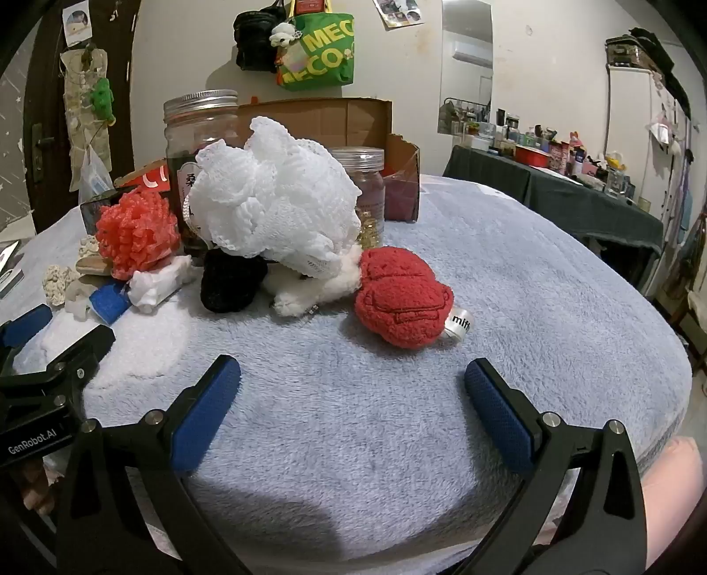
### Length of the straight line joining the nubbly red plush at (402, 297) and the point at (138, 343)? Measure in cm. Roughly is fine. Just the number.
14

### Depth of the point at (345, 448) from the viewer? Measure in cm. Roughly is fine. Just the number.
8

